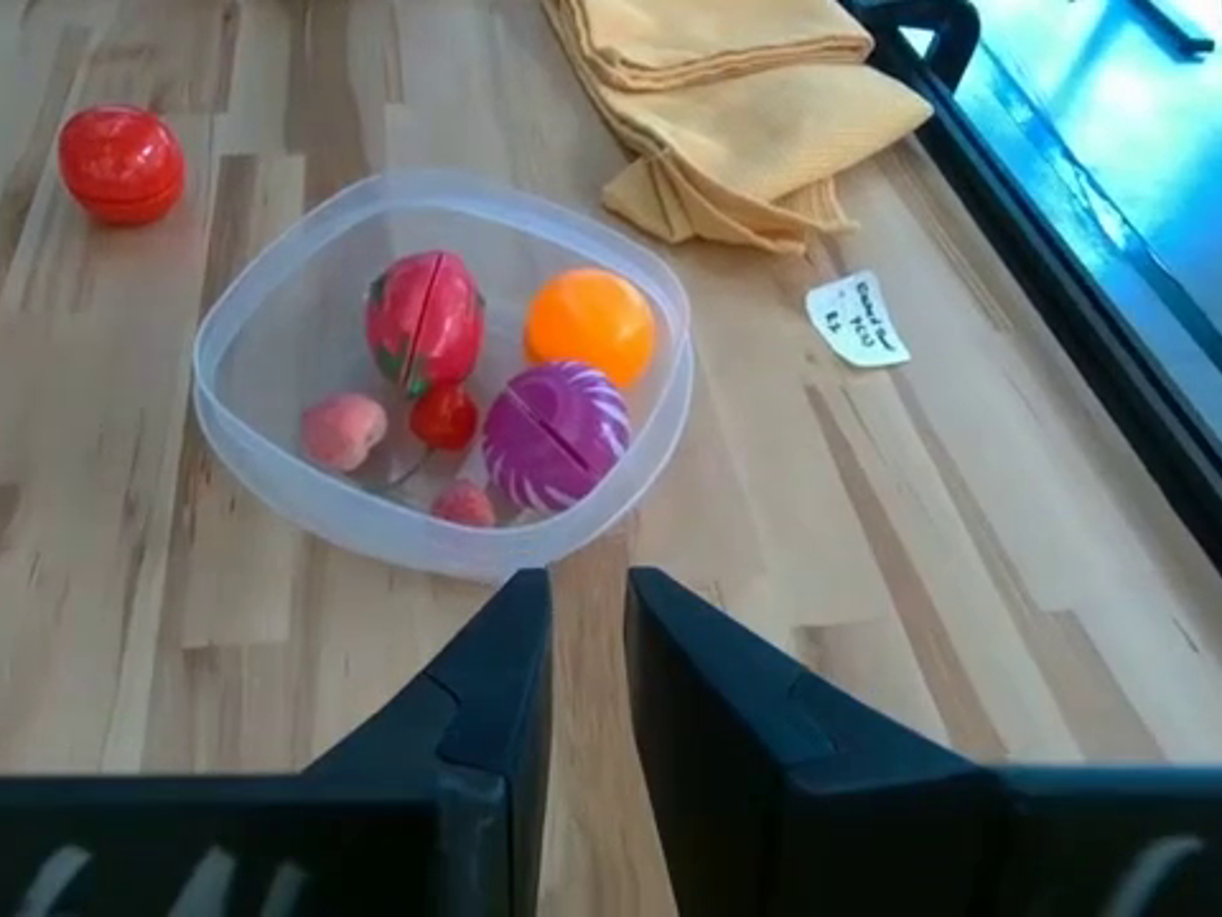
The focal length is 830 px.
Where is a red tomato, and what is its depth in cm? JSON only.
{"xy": [444, 416], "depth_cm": 32.0}
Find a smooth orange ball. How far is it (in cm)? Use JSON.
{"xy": [591, 322], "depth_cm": 33.0}
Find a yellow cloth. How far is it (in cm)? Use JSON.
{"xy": [772, 113], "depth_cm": 47.3}
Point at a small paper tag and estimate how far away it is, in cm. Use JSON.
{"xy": [846, 304], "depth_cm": 41.0}
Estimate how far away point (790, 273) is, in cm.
42.4
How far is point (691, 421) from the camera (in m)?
0.360
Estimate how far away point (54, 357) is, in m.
0.352
